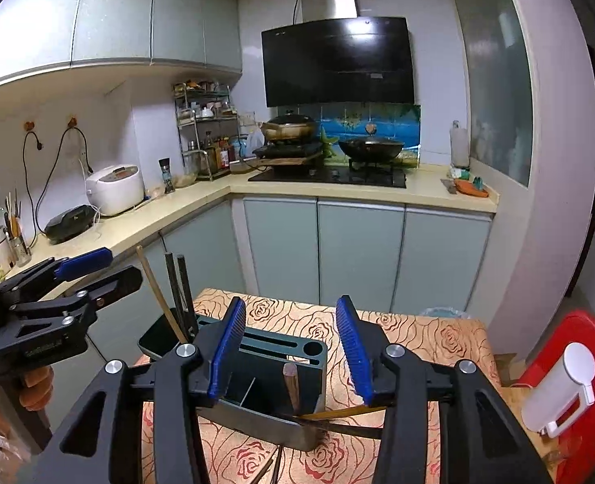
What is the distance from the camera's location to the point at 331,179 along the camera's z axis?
3.600 ft

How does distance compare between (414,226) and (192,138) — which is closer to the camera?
(414,226)

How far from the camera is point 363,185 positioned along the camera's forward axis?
0.99m

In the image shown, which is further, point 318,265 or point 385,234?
point 318,265

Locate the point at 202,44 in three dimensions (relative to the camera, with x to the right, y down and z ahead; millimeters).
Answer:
(-524, -1108, 1007)

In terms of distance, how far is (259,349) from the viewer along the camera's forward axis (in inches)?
9.23

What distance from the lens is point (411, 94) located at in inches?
40.88

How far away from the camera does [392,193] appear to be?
0.90 metres

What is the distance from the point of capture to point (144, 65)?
0.75 m

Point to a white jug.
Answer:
(558, 394)

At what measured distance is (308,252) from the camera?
1.17 meters

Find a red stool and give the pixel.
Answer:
[581,337]

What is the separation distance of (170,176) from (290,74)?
2.861 ft

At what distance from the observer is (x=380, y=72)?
103.8cm

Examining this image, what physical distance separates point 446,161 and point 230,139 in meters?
1.34

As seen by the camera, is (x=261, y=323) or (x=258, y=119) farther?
(x=258, y=119)

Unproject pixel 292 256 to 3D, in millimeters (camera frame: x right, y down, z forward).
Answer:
(-25, 68, 1213)

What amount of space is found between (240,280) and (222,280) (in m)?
0.17

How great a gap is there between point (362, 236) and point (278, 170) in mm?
594
